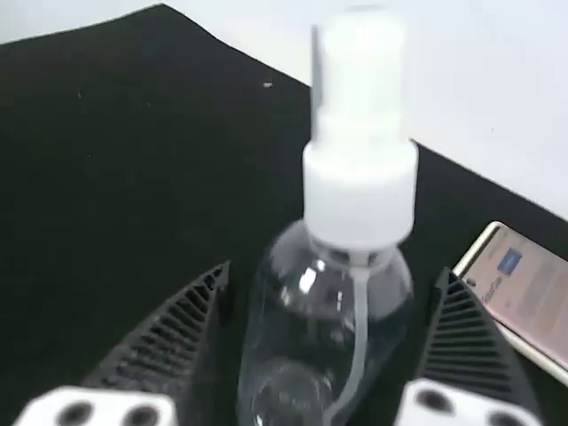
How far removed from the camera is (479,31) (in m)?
0.288

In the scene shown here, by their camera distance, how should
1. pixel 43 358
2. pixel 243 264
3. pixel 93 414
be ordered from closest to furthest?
pixel 93 414 < pixel 43 358 < pixel 243 264

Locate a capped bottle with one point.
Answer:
(354, 266)

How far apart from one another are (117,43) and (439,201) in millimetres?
306

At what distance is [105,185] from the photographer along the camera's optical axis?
24.1cm

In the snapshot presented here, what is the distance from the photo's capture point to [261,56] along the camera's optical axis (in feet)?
1.307

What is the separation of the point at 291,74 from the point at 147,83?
134 millimetres

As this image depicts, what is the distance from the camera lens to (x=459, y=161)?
325 mm

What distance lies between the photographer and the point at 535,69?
0.277m

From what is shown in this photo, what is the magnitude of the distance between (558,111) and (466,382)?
10.65 inches

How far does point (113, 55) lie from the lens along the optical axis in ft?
1.152

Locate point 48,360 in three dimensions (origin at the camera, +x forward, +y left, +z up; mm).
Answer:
(162, 92, -62)

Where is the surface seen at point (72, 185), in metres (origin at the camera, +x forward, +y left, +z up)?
(0.238, 0.122, 0.013)

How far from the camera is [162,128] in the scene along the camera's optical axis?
0.288 metres

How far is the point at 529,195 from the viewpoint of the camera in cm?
30.5

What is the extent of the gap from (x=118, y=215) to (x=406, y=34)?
9.88 inches

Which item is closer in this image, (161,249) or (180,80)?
(161,249)

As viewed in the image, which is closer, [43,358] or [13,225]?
[43,358]
